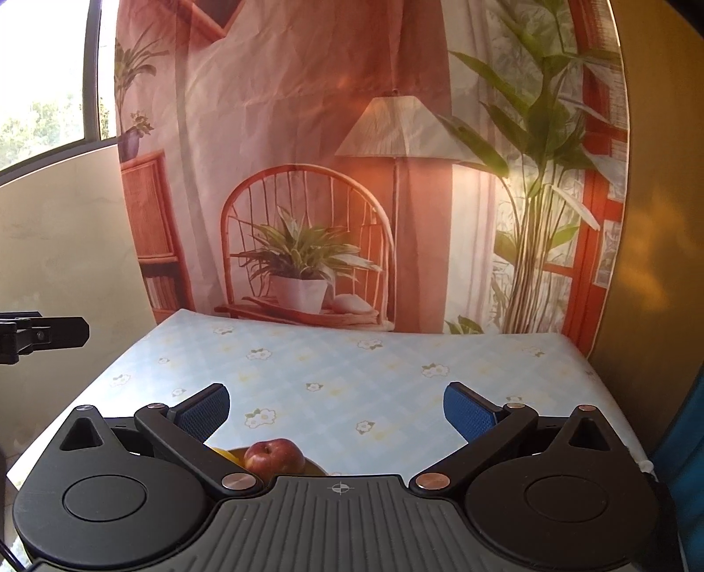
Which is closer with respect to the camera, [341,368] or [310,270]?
[341,368]

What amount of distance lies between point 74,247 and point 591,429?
1245 mm

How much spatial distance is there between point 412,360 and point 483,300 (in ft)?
0.789

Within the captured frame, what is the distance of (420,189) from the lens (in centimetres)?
60.4

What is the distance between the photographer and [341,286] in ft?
2.345

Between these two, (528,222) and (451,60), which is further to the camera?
(528,222)

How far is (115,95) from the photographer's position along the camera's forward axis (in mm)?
623

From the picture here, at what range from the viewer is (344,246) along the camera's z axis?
680 mm

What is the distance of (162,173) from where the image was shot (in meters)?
0.692

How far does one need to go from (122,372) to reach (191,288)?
0.347 m

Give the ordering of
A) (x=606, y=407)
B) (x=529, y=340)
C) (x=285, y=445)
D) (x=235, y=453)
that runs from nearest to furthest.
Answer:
(x=285, y=445) → (x=235, y=453) → (x=606, y=407) → (x=529, y=340)

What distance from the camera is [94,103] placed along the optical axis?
795 mm

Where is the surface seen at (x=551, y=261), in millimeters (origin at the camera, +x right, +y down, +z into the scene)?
(414, -56, 592)

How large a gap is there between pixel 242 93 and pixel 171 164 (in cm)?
25.4

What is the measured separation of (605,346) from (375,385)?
1.884ft

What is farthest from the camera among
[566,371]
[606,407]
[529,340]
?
[529,340]

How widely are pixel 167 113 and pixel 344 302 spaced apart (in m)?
0.635

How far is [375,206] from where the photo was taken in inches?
24.93

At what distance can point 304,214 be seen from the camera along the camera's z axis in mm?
670

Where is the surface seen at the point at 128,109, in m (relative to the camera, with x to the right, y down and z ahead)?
(-0.584, -0.487, 0.634)

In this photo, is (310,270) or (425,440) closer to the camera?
(425,440)

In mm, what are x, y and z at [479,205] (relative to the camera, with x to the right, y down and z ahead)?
(246, -159, 593)

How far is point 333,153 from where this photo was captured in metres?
0.607
